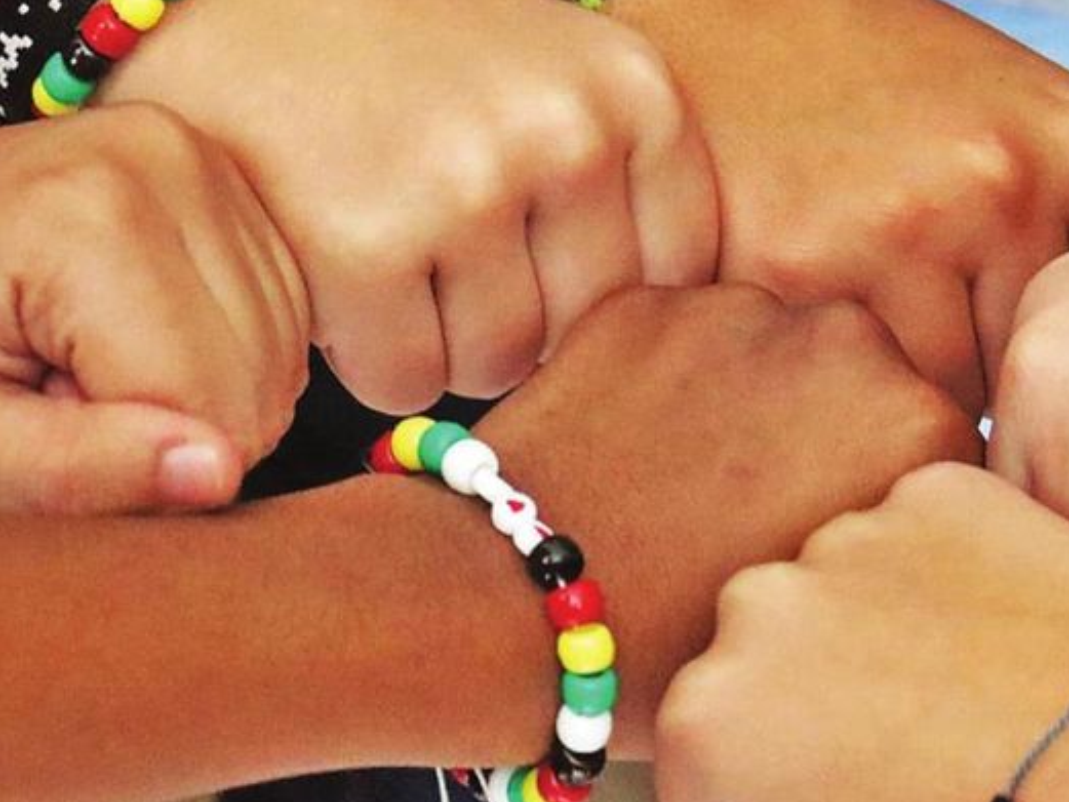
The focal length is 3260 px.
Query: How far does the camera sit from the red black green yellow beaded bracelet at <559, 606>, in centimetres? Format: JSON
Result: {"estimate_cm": 48.5}
